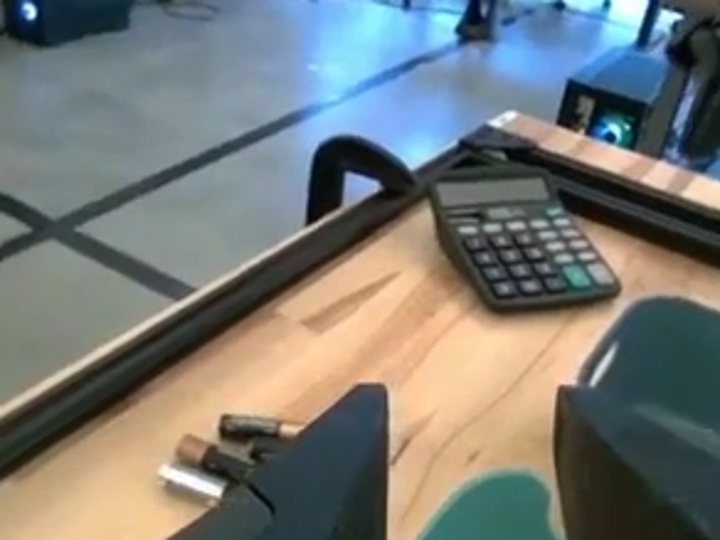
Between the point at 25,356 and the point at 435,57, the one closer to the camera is the point at 25,356.
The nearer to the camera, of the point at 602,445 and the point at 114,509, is the point at 602,445.
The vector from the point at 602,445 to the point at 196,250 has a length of 6.8 feet.
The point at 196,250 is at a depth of 6.9 feet.
